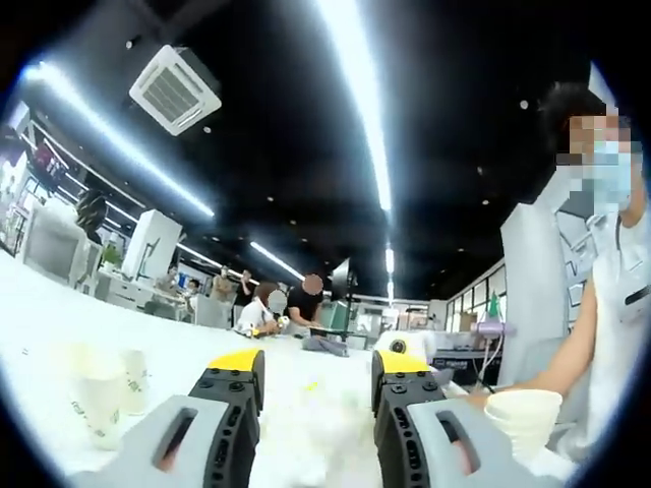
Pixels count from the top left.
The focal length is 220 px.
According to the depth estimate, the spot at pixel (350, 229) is three hundred seventy-two centimetres from the camera.
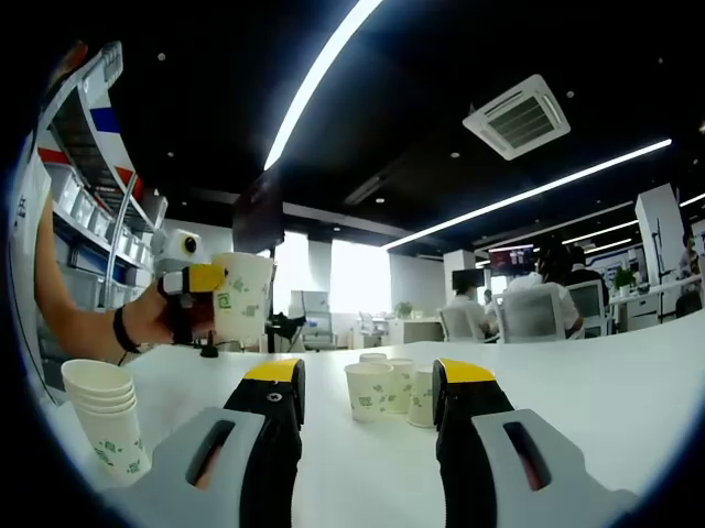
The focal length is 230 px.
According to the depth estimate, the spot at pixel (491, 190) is three hundred fifty-two centimetres from the camera.
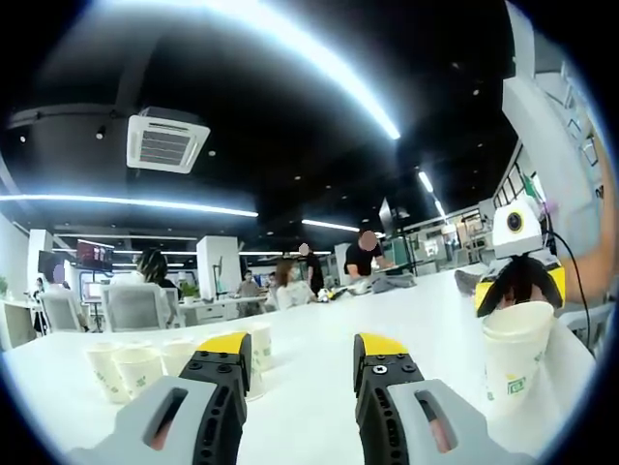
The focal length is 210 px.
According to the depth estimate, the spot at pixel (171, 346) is twenty-one centimetres from the camera.
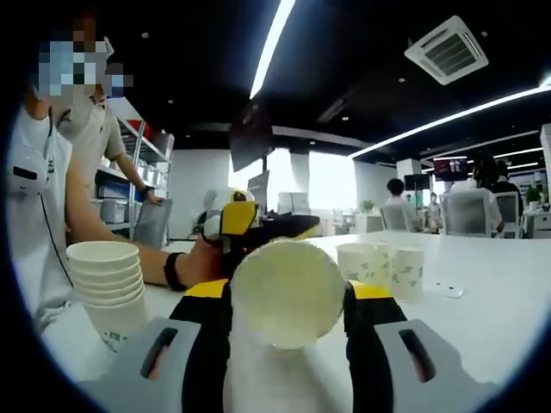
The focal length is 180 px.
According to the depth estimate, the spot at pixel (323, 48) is one hundred seventy-six centimetres from the camera.
